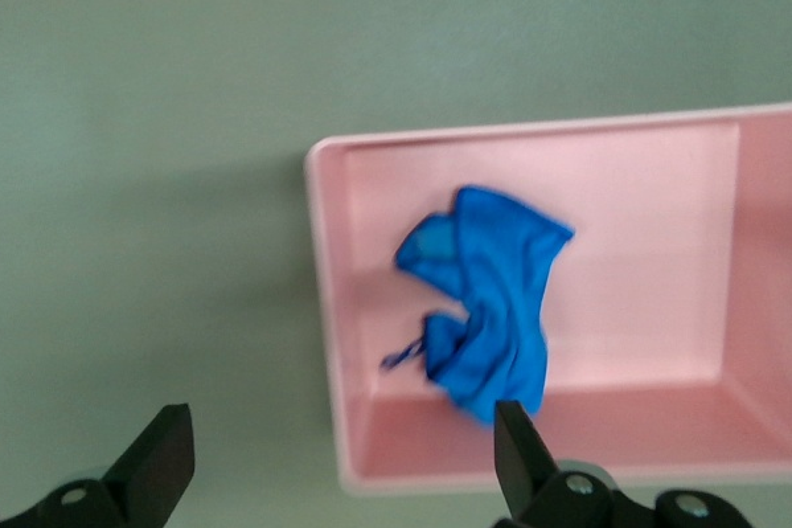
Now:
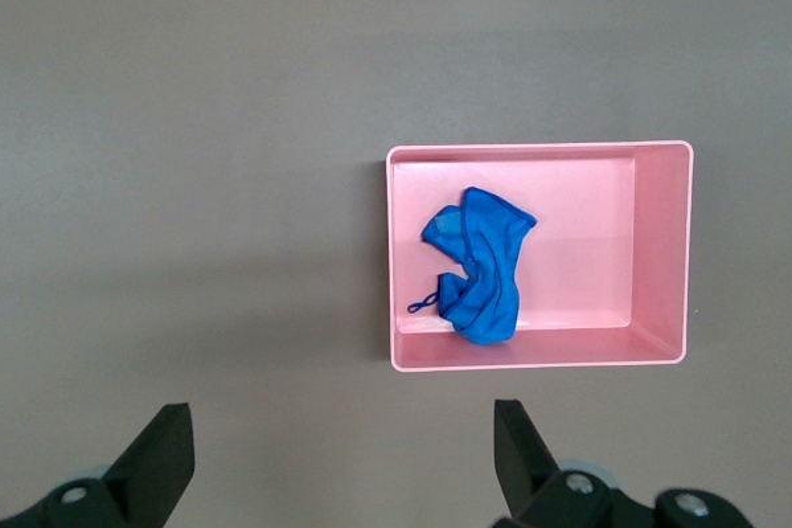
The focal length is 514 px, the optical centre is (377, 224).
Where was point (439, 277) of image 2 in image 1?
[425, 319]
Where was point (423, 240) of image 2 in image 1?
[398, 266]
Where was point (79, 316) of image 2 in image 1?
out of view
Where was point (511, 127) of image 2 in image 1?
[532, 83]
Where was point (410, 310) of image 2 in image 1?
[384, 365]
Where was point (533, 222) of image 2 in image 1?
[569, 234]
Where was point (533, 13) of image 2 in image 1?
out of view
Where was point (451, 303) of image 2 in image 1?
[443, 361]
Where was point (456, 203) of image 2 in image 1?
[447, 209]
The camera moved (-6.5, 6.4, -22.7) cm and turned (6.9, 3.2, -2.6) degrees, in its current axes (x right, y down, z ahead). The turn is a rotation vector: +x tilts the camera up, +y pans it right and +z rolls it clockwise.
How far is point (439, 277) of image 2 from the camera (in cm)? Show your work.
Same point in image 1: (425, 319)
Lens distortion: small
With the camera's turn undone = (425, 319) rotated by (-6.9, -3.2, 2.6) degrees = (391, 386)
Parallax in y = 386 − 277 = 109 px
Pixels from centre = 386 − 224 = 162 px
Depth = (focal length × move down − pixels from centre × move ahead) ÷ parallax = (514 × 6.4 − 162 × (-22.7)) ÷ 109 = (3289.6 − (-3677.4)) ÷ 109 = 6967 ÷ 109 = 63.9 cm
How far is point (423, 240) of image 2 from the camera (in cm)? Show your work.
Same point in image 1: (398, 266)
Lens distortion: small
With the camera's turn undone = (398, 266) rotated by (-6.9, -3.2, 2.6) degrees = (366, 329)
Parallax in y = 329 − 240 = 89 px
Pixels from centre = 329 − 224 = 105 px
Depth = (focal length × move down − pixels from centre × move ahead) ÷ parallax = (514 × 6.4 − 105 × (-22.7)) ÷ 89 = (3289.6 − (-2383.5)) ÷ 89 = 5673.1 ÷ 89 = 63.7 cm
